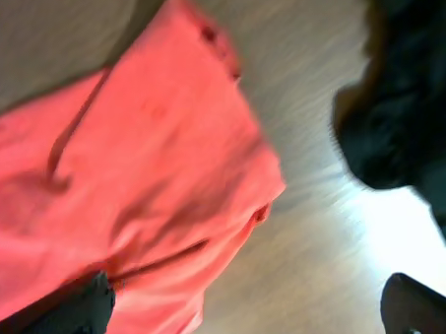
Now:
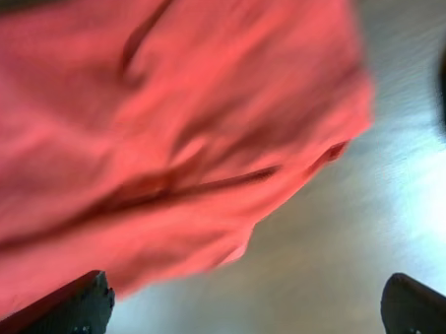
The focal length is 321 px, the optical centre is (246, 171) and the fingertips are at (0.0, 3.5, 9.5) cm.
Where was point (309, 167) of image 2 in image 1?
[240, 231]
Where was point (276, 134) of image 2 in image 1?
[200, 210]
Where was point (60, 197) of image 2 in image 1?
[3, 302]
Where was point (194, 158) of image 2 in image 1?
[131, 242]
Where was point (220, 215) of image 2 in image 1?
[165, 291]
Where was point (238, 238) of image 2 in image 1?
[190, 308]
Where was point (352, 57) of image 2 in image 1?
[253, 133]
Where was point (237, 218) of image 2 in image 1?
[183, 290]
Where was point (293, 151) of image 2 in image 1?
[220, 221]
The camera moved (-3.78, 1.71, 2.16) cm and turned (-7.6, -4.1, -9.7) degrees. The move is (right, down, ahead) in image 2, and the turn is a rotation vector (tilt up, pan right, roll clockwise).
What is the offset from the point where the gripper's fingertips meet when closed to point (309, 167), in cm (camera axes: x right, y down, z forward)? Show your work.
Match in image 1: (240, 231)
Lens distortion: small
Corrected for the turn = (240, 231) rotated by (7.6, 4.1, 9.7) degrees = (257, 188)
Parallax in x = 257 − 309 = -52 px
Pixels from centre = 257 − 246 = 11 px
Depth = (focal length × move right − pixels from centre × move ahead) / parallax = (321 × (-3.78) − 11 × 2.16) / (-52) = (-1213.38 − 23.76) / (-52) = -1237.14 / (-52) = 23.8 cm
Right of the camera = (x − centre x) × depth / focal length = (309 − 246) × 23.8 / 321 = 4.7 cm
Down from the camera = (y − centre y) × depth / focal length = (167 − 171) × 23.8 / 321 = -0.3 cm
From the fingertips = (right, down, depth) − fingertips = (4.7, -0.3, 23.8) − (0.0, 3.5, 9.5) = (4.7, -3.8, 14.3) cm
Would the fingertips close on that exact spot? no
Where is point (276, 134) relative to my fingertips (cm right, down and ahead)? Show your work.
Match in image 1: (200, 210)
Lens distortion: small
Corrected for the turn = (200, 210) rotated by (7.6, 4.1, 9.7) degrees = (221, 161)
Parallax in x = 221 − 276 = -55 px
Pixels from centre = 221 − 246 = -25 px
Depth = (focal length × move right − pixels from centre × move ahead) / parallax = (321 × (-3.78) − (-25) × 2.16) / (-55) = (-1213.38 − (-54)) / (-55) = -1159.38 / (-55) = 21.1 cm
Right of the camera = (x − centre x) × depth / focal length = (276 − 246) × 21.1 / 321 = 2.0 cm
Down from the camera = (y − centre y) × depth / focal length = (134 − 171) × 21.1 / 321 = -2.4 cm
From the fingertips = (right, down, depth) − fingertips = (2.0, -2.4, 21.1) − (0.0, 3.5, 9.5) = (2.0, -5.9, 11.6) cm
Would the fingertips close on that exact spot? no
